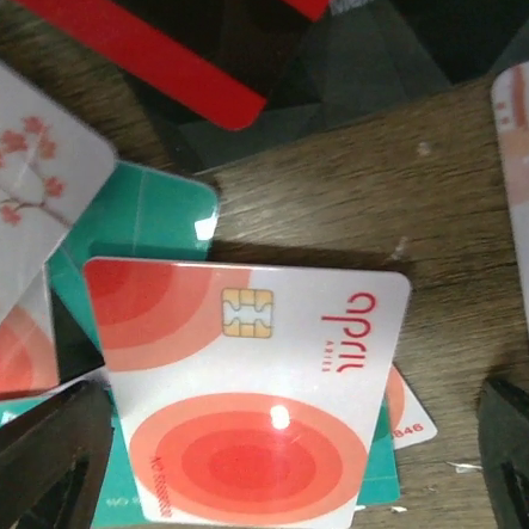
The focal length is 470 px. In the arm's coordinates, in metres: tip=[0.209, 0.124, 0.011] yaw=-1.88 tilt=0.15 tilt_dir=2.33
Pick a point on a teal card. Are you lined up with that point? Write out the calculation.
Teal card: pixel (151, 213)
Where the gripper would land: (295, 410)
Error right in the image ≈ -0.023 m
Error up in the image ≈ 0.045 m
Image right, in the arm's axes = (cos(yaw), sin(yaw)) = (cos(-1.88), sin(-1.88)) = (-0.304, -0.953)
Image up, in the arm's axes = (-sin(yaw), cos(yaw)) = (0.953, -0.304)
Move = error right × image right + error up × image up = -0.023 × (-0.304, -0.953) + 0.045 × (0.953, -0.304) = (0.050, 0.008) m
Goal = tip + move = (0.209, 0.124) + (0.050, 0.008) = (0.259, 0.132) m
Length of the move = √(0.050² + 0.008²) = 0.051 m
Lined up (within 0.02 m)? 0.051 ≥ 0.02, so no
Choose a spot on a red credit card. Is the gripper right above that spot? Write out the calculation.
Red credit card: pixel (209, 28)
Where the gripper would land: (295, 410)
Error right in the image ≈ -0.010 m
Error up in the image ≈ 0.071 m
Image right, in the arm's axes = (cos(yaw), sin(yaw)) = (cos(-1.88), sin(-1.88)) = (-0.304, -0.953)
Image up, in the arm's axes = (-sin(yaw), cos(yaw)) = (0.953, -0.304)
Move = error right × image right + error up × image up = -0.010 × (-0.304, -0.953) + 0.071 × (0.953, -0.304) = (0.071, -0.012) m
Goal = tip + move = (0.209, 0.124) + (0.071, -0.012) = (0.280, 0.112) m
Length of the move = √(0.071² + (-0.012)²) = 0.072 m
Lined up (within 0.02 m)? 0.072 ≥ 0.02, so no
